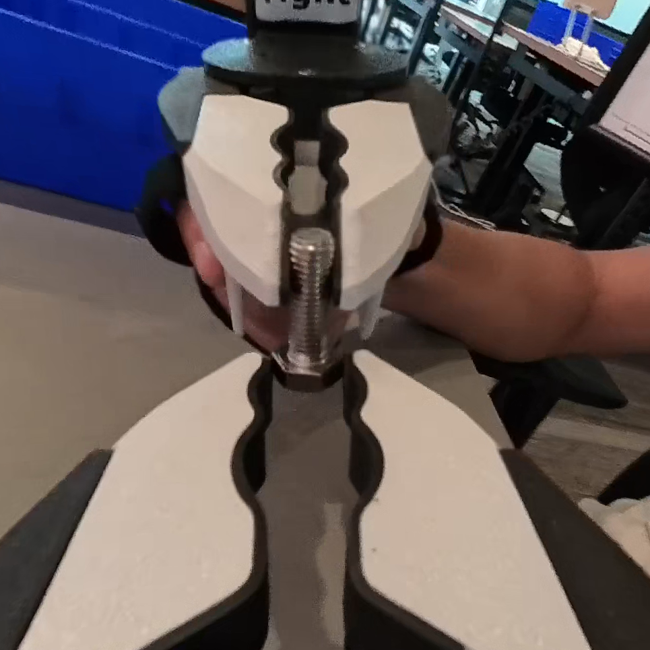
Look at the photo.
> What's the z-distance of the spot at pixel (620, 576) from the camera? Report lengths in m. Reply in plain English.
Measured from the camera, the spot at pixel (620, 576) is 0.069 metres away.
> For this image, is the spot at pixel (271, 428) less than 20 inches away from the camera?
Yes.
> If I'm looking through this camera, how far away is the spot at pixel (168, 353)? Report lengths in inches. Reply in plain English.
Along the camera's viewing axis, the spot at pixel (168, 353) is 11.4 inches out.
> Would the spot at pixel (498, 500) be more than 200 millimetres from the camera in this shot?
No.
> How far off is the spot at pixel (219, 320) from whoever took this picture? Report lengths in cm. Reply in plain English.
Seen from the camera, the spot at pixel (219, 320) lies at a depth of 32.7 centimetres.
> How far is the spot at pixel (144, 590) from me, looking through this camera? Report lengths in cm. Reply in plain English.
In this image, the depth of the spot at pixel (144, 590) is roughly 6.5 centimetres.
